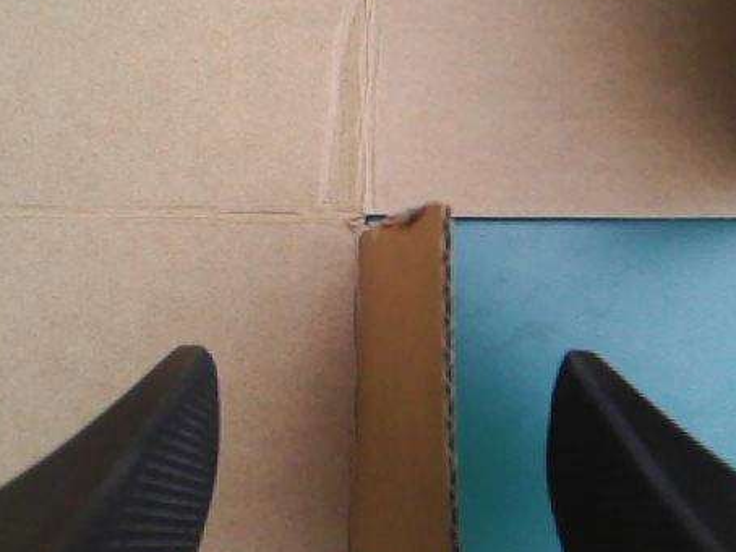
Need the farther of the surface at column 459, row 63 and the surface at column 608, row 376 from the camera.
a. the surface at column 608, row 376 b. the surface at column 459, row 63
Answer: b. the surface at column 459, row 63
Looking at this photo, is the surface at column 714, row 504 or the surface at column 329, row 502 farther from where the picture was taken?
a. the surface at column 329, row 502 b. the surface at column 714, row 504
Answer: a. the surface at column 329, row 502
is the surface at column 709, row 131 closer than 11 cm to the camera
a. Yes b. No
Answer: b. No
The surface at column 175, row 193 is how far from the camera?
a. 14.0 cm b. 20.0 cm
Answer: b. 20.0 cm
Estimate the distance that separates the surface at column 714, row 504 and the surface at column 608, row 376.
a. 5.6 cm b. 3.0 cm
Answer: b. 3.0 cm
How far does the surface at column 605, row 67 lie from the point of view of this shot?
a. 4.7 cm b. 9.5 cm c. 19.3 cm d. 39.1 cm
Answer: c. 19.3 cm
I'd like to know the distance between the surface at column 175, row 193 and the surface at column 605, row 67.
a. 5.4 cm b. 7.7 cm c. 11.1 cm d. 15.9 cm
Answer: c. 11.1 cm
